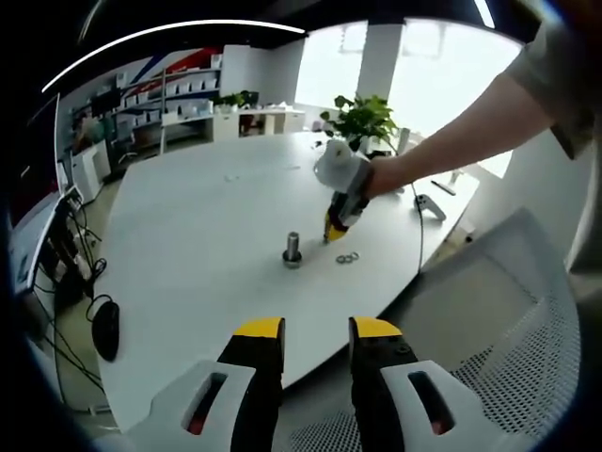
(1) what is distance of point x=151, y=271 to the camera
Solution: 29.0 cm.
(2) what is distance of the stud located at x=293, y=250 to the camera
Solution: 34.1 cm.
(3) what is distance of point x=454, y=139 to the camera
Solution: 21.6 cm.
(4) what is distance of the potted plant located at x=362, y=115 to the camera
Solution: 88.3 cm.
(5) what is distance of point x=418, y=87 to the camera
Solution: 191.7 cm.
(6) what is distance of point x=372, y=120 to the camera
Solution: 88.1 cm.
